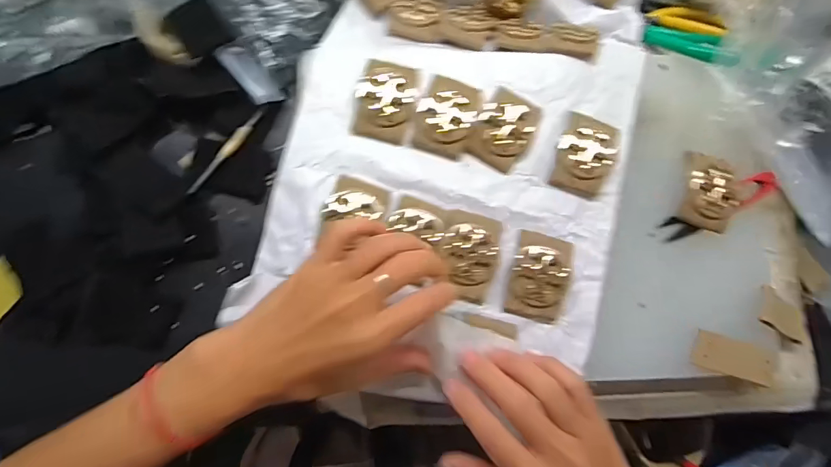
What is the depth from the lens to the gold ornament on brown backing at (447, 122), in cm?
33.9
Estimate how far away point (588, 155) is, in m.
0.337
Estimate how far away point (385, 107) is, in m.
0.333
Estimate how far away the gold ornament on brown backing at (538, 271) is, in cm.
33.0
